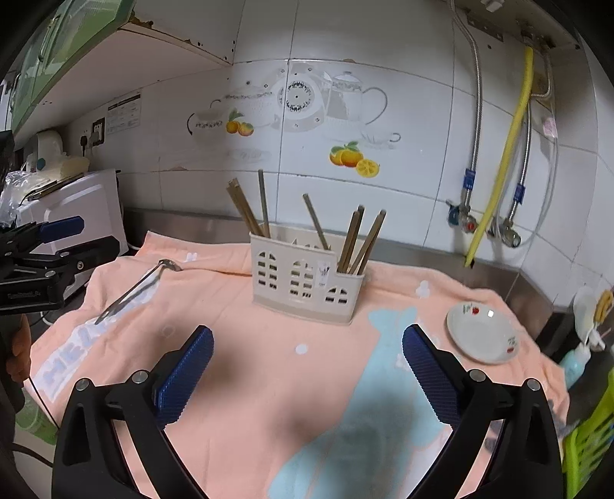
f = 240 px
which is nearer, the spot at pixel (x=155, y=305) or the spot at pixel (x=377, y=443)
the spot at pixel (x=377, y=443)
which is nearer, the spot at pixel (x=273, y=97) or the spot at pixel (x=236, y=410)
the spot at pixel (x=236, y=410)
which is nearer, the spot at pixel (x=509, y=235) or the spot at pixel (x=102, y=253)
the spot at pixel (x=102, y=253)
Distance between the spot at pixel (x=377, y=443) and the spot at pixel (x=273, y=97) please
approx. 59.5 cm
What's the range from the camera to the spot at pixel (x=465, y=340)?
approx. 36.9 cm
